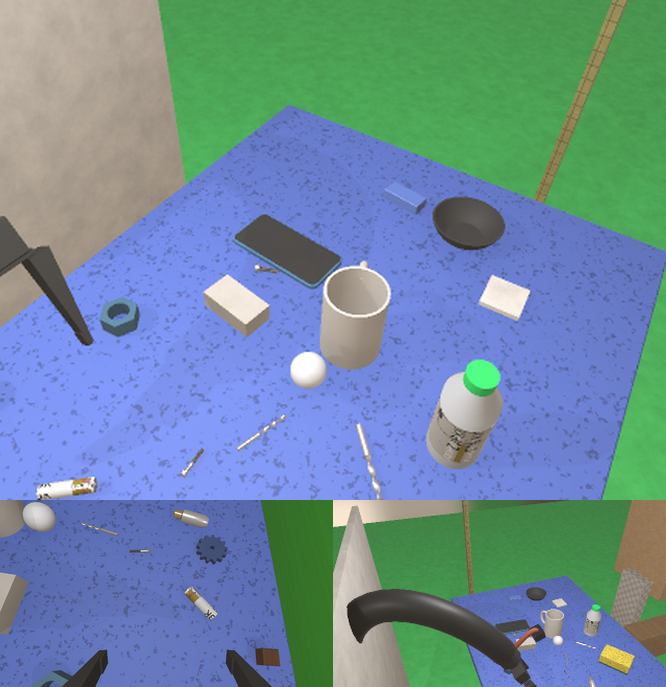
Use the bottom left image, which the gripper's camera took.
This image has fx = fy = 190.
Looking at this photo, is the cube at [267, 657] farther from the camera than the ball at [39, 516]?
No
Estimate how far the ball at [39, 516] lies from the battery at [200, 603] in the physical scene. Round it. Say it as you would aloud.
Twenty-four centimetres
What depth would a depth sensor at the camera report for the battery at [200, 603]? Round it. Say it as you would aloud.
Twenty-five centimetres
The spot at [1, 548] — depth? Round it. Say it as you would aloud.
Twenty-eight centimetres
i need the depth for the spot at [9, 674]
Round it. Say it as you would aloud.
Twenty-three centimetres
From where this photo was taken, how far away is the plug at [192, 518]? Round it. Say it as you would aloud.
Twenty-nine centimetres
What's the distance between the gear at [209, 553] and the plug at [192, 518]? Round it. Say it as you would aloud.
Six centimetres
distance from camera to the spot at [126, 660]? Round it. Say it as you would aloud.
Twenty-four centimetres
